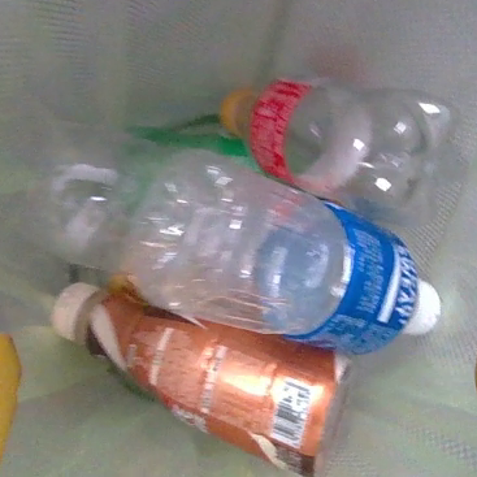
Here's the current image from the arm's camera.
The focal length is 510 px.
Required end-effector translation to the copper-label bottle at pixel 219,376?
left by 11 millimetres, down by 117 millimetres and forward by 102 millimetres
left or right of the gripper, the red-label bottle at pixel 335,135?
right
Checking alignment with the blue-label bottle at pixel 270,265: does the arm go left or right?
right
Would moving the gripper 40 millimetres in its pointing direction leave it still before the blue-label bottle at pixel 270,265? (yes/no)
yes
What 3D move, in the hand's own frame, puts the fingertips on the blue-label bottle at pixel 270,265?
right by 10 millimetres, down by 46 millimetres and forward by 91 millimetres
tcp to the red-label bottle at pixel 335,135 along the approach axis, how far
about 154 millimetres
